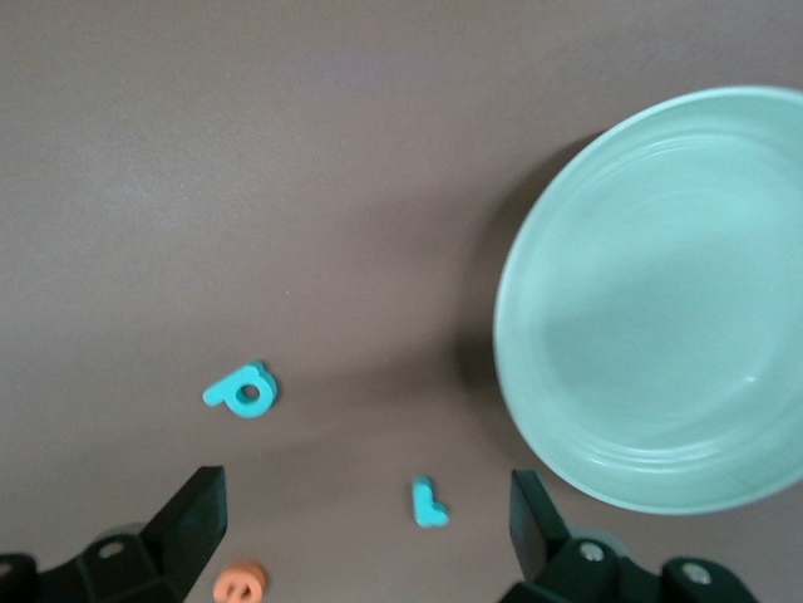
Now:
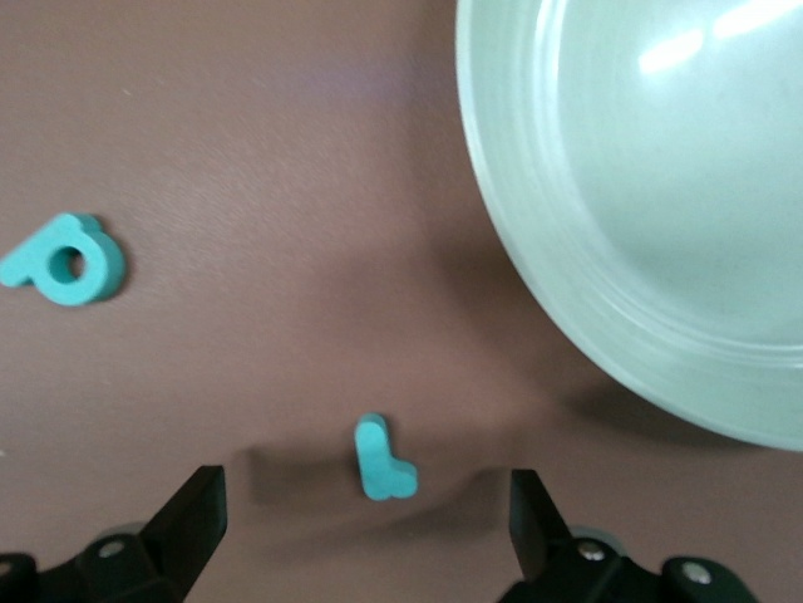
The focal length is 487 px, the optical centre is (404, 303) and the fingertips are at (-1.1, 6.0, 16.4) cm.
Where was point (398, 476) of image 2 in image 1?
[437, 513]
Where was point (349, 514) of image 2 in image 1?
[404, 533]
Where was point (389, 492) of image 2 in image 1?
[431, 523]
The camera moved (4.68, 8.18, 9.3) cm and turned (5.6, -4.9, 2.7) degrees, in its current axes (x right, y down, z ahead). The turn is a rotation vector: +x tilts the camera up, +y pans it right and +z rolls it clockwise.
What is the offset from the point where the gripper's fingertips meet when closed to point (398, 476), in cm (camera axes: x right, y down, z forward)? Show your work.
Same point in image 1: (437, 513)
Lens distortion: small
Without the rotation = (437, 513) rotated by (-5.6, 4.9, -2.7) degrees = (494, 572)
Disparity in x = 494 - 398 = 96 px
Pixels from centre = 494 - 404 = 90 px
Depth = (focal length * move right - pixels from centre * move ahead) / disparity = (487 * 4.68 - 90 * 9.3) / 96 = (2279.16 - 837) / 96 = 1442.16 / 96 = 15.0 cm
Right of the camera = (x - centre x) * depth / focal length = (398 - 404) * 15.0 / 487 = -0.2 cm
Down from the camera = (y - centre y) * depth / focal length = (476 - 303) * 15.0 / 487 = 5.3 cm
From the fingertips = (right, down, depth) - fingertips = (-0.2, 5.3, 15.0) - (-1.1, 6.0, 16.4) = (0.9, -0.7, -1.4) cm
Would the fingertips close on that exact spot? yes
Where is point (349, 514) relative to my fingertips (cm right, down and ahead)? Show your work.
Same point in image 1: (404, 533)
Lens distortion: small
Without the rotation = (404, 533) rotated by (-5.6, 4.9, -2.7) degrees = (460, 594)
Disparity in x = 460 - 349 = 111 px
Pixels from centre = 460 - 404 = 56 px
Depth = (focal length * move right - pixels from centre * move ahead) / disparity = (487 * 4.68 - 56 * 9.3) / 111 = (2279.16 - 520.8) / 111 = 1758.36 / 111 = 15.8 cm
Right of the camera = (x - centre x) * depth / focal length = (349 - 404) * 15.8 / 487 = -1.8 cm
Down from the camera = (y - centre y) * depth / focal length = (514 - 303) * 15.8 / 487 = 6.8 cm
From the fingertips = (right, down, depth) - fingertips = (-1.8, 6.8, 15.8) - (-1.1, 6.0, 16.4) = (-0.7, 0.8, -0.6) cm
Would the fingertips close on that exact spot? yes
